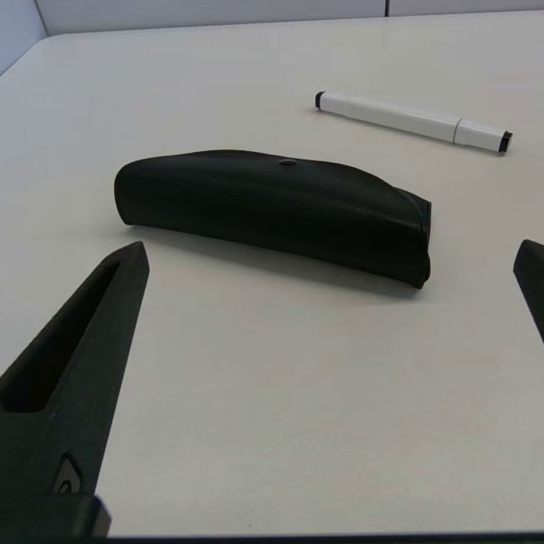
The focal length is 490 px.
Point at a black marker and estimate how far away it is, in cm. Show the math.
Location: (413, 122)
Opposite edges: (315, 99), (510, 143)
Apparent size = √((510 - 315)² + (143 - 99)²) = 200 px
Physical size ≈ 15.7 cm
Distance from the camera = focal length × physical size / apparent size = 490 × 15.7 / 200 = 38.5 cm
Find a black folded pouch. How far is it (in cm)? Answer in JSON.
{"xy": [275, 209], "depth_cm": 25.3}
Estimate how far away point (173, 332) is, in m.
0.237
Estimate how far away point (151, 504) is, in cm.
17.6
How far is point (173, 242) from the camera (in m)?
0.288
